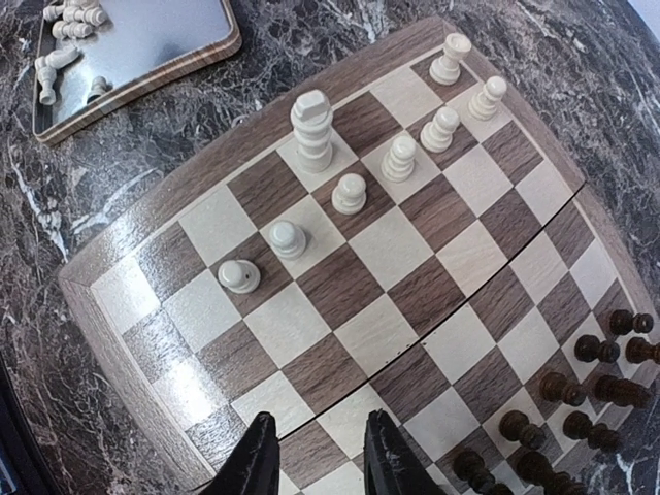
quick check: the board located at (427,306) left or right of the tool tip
right
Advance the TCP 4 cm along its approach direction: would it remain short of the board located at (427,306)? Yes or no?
Yes.
